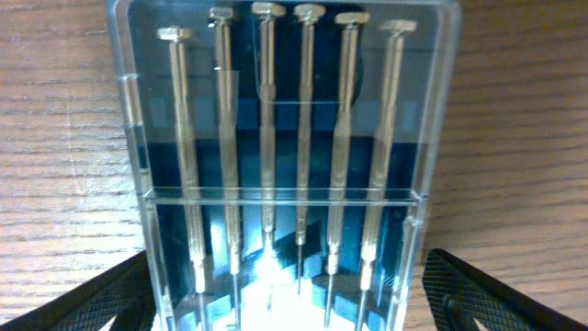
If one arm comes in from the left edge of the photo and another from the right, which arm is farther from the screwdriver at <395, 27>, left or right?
left
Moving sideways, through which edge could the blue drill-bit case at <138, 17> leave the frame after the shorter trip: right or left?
left
